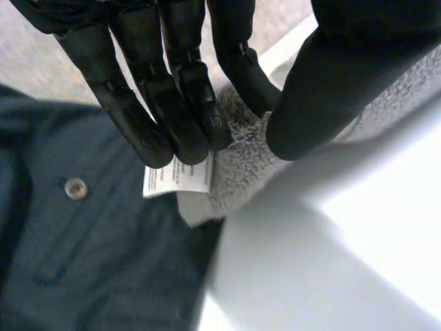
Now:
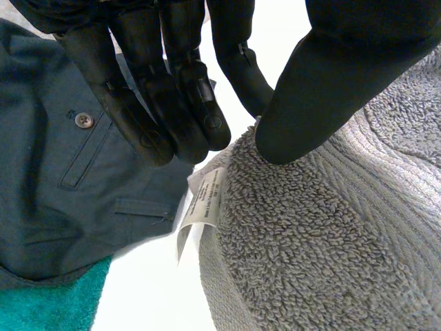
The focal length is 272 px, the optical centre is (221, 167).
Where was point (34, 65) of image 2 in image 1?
[21, 128]
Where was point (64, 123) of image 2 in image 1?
[52, 194]
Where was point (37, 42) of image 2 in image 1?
[27, 103]
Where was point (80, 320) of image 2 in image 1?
out of view
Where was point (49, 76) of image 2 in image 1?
[40, 140]
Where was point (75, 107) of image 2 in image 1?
[67, 174]
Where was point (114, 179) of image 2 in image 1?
[109, 264]
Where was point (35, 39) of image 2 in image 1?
[25, 99]
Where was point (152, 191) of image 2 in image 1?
[160, 279]
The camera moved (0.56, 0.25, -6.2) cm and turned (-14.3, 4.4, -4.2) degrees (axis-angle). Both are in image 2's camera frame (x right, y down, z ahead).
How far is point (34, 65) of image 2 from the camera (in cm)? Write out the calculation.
Same point in image 1: (21, 128)
Lens distortion: small
Corrected for the turn = (21, 128) rotated by (14.3, -4.4, 4.2) degrees = (-25, 31)
Parallax in x = -25 − 34 = -59 px
Pixels from centre = -25 − 221 = -246 px
Depth = (focal length × move right − pixels from centre × move ahead) ÷ parallax = (272 × 0.56 − (-246) × (-6.2)) ÷ (-59) = (152.32 − 1525.2) ÷ (-59) = -1372.88 ÷ (-59) = 23.3 cm
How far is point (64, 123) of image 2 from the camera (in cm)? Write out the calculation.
Same point in image 1: (52, 194)
Lens distortion: small
Corrected for the turn = (52, 194) rotated by (14.3, -4.4, 4.2) degrees = (20, 111)
Parallax in x = 20 − 64 = -44 px
Pixels from centre = 20 − 221 = -201 px
Depth = (focal length × move right − pixels from centre × move ahead) ÷ parallax = (272 × 0.56 − (-201) × (-6.2)) ÷ (-44) = (152.32 − 1246.2) ÷ (-44) = -1093.88 ÷ (-44) = 24.9 cm
